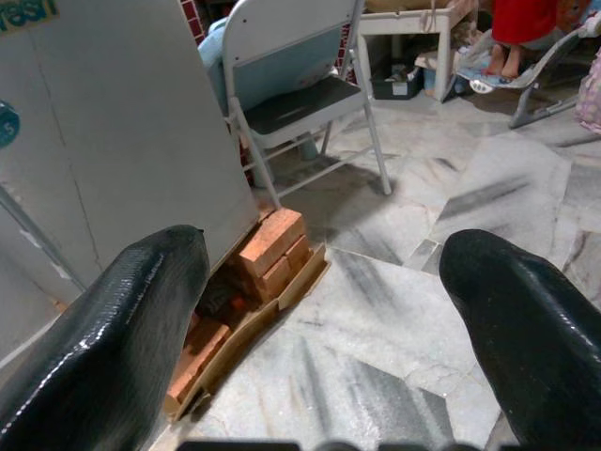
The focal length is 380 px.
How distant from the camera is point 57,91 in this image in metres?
0.574

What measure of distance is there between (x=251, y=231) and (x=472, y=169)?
0.846 m

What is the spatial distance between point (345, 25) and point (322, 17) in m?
0.151

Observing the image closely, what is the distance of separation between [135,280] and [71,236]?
0.665 metres

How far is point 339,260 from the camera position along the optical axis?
1.161 metres

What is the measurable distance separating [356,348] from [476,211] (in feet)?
1.969

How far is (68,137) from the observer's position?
1.963 feet

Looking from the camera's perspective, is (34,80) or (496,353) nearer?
(496,353)

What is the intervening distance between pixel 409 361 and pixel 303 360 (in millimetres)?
253

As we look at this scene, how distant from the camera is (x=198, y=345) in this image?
0.948m

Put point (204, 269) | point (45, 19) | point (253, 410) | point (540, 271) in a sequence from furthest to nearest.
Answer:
point (253, 410) → point (45, 19) → point (204, 269) → point (540, 271)

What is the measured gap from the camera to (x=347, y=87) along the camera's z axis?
45.69 inches

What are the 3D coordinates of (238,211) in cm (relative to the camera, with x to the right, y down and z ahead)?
(-16.4, -3.4, 95.8)

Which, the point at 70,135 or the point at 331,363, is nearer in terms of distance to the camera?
the point at 70,135

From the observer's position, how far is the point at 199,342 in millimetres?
955

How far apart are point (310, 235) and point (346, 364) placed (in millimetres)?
476

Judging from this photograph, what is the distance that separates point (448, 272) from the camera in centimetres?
10.2

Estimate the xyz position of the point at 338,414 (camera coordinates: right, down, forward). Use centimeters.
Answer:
(7.7, 41.4, 83.2)

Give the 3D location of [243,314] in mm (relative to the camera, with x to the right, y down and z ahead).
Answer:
(-167, 248, 1067)

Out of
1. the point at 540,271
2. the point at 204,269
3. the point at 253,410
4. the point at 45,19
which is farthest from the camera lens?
the point at 253,410

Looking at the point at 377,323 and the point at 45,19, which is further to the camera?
the point at 377,323

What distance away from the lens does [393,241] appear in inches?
46.18

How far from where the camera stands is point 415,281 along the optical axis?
3.435ft
